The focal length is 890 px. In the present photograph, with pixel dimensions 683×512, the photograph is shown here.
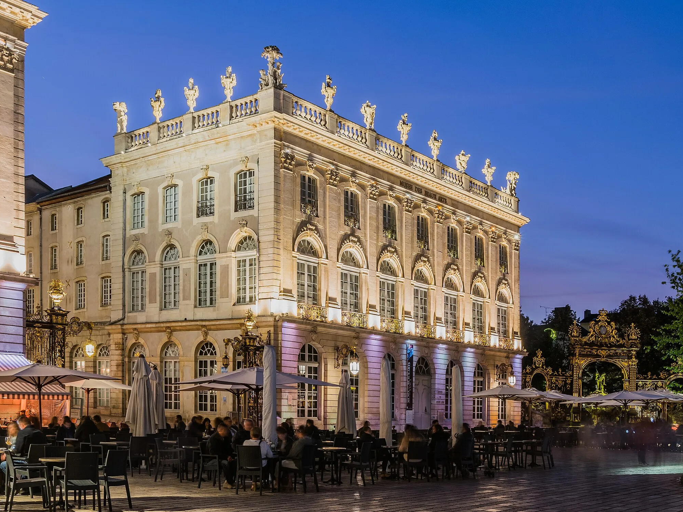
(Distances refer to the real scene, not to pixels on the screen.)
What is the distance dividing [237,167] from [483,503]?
23.3 metres

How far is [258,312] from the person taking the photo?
35.2 m

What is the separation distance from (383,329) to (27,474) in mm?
27846

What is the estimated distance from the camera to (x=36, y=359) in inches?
1066

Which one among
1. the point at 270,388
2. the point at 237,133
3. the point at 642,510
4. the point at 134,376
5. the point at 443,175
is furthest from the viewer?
the point at 443,175

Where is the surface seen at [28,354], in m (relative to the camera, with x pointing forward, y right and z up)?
(32.35, -11.31, -3.57)

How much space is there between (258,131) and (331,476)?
1872 cm

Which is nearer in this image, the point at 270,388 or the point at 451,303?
the point at 270,388

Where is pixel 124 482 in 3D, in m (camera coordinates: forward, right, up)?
(14.63, -3.55, -3.70)

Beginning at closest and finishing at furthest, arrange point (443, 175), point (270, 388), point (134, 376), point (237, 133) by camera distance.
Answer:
point (270, 388) → point (134, 376) → point (237, 133) → point (443, 175)

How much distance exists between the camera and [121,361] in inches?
1577

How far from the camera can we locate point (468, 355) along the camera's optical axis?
4950 centimetres

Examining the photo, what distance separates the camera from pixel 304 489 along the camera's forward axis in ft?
57.3

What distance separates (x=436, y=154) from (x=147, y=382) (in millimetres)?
27259

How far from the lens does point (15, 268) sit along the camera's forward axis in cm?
2669

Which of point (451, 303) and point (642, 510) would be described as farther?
point (451, 303)

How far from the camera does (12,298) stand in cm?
2653

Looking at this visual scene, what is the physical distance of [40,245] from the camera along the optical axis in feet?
151

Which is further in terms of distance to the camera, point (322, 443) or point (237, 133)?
point (237, 133)

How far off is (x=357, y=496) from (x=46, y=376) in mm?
8940

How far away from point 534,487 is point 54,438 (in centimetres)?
1150

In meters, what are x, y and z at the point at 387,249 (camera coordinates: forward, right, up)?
(42.34, 2.20, 0.31)

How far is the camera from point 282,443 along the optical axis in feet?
59.7
